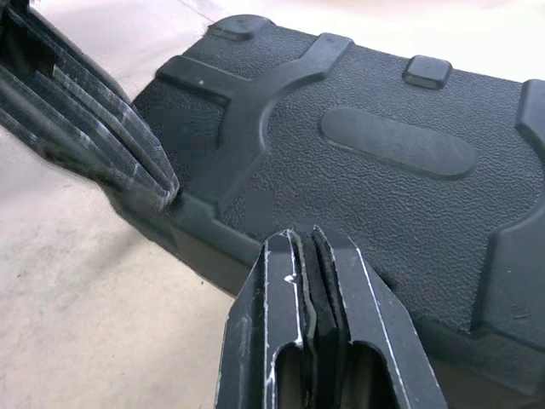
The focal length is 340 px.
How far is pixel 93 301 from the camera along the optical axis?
6.14 inches

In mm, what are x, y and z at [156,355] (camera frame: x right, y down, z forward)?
(-47, 63, 140)

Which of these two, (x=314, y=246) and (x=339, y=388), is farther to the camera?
(x=314, y=246)

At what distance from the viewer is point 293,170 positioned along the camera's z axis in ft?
0.39

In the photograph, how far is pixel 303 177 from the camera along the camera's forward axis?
0.12 meters

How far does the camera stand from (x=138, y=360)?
0.14 m

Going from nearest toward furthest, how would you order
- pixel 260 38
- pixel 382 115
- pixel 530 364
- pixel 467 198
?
pixel 530 364 < pixel 467 198 < pixel 382 115 < pixel 260 38

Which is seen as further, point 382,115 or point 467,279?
point 382,115

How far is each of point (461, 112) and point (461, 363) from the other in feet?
0.31

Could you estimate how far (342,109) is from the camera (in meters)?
0.14

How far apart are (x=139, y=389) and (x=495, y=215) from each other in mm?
144

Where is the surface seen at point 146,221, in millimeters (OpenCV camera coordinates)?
(-48, 6, 131)

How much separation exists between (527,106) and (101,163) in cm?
15.4

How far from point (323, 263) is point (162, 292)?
0.340 feet

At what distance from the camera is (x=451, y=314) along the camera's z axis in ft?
0.29

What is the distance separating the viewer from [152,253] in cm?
16.7

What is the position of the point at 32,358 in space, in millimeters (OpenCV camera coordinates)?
(-102, 66, 143)

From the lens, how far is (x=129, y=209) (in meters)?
0.13

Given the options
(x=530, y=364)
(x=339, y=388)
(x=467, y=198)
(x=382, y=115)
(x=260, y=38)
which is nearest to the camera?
(x=339, y=388)

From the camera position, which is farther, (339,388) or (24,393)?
(24,393)

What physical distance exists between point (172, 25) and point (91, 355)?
0.911 ft

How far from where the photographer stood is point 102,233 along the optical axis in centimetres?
17.6

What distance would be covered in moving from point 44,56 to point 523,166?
0.16 metres
